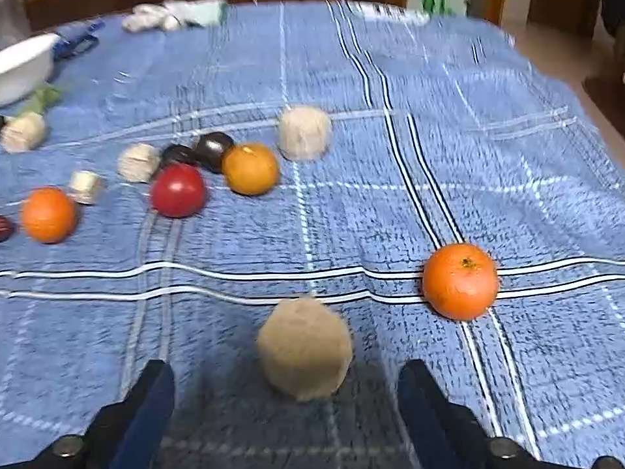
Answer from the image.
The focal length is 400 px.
Q: As the camera sees it, on which side, left or right, is the beige spongy chunk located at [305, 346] free to be touched without a sideways swipe also catching the red tomato located at [178, 189]?
A. left
B. right
A: B. right
Q: Which edge should a side-to-side scan start from, left or right, if the red tomato located at [178, 189] is meant to come ahead of the beige spongy chunk?
A. right
B. left
A: B. left
Q: If you crop this photo from the bottom edge upward, is the red tomato located at [178, 189] the last of the two to be cut away, compared with the beige spongy chunk?
A. no
B. yes
A: B. yes
Q: Should a centred tool travel away from or towards the right side of the frame to grab the white bowl located at [19, 68]?
A. towards
B. away from
A: B. away from
Q: Would the red tomato located at [178, 189] lead if the red tomato located at [178, 189] and the beige spongy chunk got reeled in toward the camera together?
A. no
B. yes
A: A. no
Q: If a torch held at the camera lights two identical objects, which ends up lit more strongly, the beige spongy chunk or the red tomato located at [178, 189]?
A. the beige spongy chunk
B. the red tomato
A: A. the beige spongy chunk
